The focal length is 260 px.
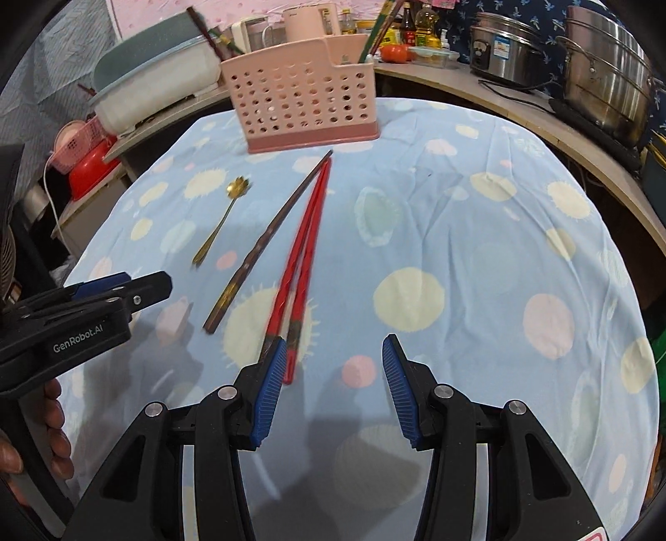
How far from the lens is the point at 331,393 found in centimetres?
13.2

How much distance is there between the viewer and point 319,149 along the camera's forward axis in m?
0.291

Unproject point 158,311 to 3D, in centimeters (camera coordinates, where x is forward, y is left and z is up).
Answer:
(17.7, 14.6, -2.6)

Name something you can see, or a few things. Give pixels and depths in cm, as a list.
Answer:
- caddy [307, 100]: 25.4 cm
- brown chopstick [260, 244]: 20.1 cm
- spoon [220, 221]: 23.4 cm
- red chopsticks [304, 254]: 19.2 cm

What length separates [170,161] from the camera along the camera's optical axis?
35.7 cm

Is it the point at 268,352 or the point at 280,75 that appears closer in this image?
the point at 268,352

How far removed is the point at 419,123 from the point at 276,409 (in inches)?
14.99

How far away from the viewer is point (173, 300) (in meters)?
0.183

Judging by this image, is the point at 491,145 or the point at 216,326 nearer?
the point at 216,326

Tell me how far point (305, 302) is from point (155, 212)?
0.258 m

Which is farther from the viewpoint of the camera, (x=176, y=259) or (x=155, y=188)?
(x=155, y=188)

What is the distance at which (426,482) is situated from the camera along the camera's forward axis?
0.311ft

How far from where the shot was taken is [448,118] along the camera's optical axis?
1.027 ft

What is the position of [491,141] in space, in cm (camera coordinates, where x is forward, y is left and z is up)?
(27.1, -21.6, 19.2)

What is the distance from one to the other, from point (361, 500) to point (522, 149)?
16.40 inches

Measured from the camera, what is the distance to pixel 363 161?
261 mm

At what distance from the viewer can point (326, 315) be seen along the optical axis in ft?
0.530

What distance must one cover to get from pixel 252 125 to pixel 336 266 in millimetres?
248
